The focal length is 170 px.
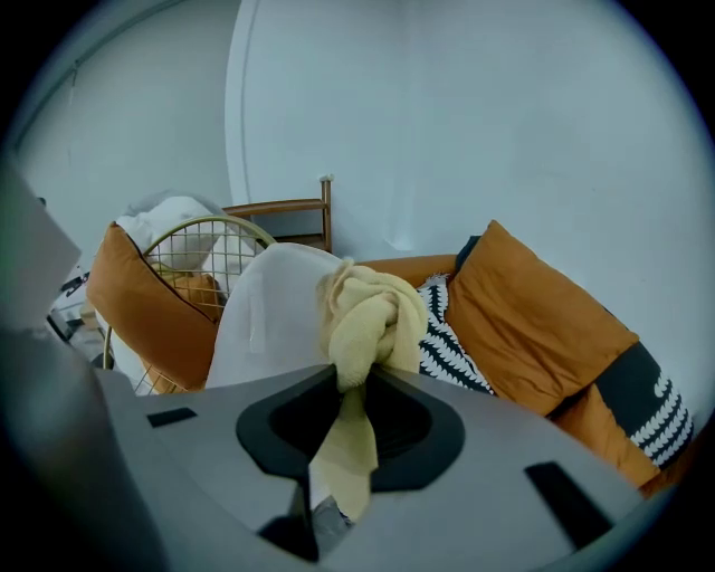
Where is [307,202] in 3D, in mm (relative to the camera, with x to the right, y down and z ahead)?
(-252, -402, 783)

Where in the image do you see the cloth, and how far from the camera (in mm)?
(364, 318), 104 mm

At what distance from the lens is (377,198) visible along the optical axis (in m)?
1.04

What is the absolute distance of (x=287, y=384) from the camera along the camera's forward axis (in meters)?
0.07

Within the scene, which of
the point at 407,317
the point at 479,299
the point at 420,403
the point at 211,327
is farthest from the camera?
the point at 479,299

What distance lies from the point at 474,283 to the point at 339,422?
52.5 cm

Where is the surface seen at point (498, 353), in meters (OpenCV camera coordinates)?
(0.370, 0.186, 0.349)

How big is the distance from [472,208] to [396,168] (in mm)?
602

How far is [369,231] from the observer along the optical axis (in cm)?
115.9

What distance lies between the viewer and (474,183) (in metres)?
0.55

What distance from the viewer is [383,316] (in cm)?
10.6

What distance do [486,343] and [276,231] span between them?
1.16m

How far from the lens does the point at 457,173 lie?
23.98 inches

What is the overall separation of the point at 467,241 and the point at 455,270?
0.507 ft

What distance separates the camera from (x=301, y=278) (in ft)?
0.58

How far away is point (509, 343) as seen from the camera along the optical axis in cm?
33.5

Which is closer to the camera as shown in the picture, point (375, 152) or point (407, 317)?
point (407, 317)

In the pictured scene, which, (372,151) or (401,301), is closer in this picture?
(401,301)
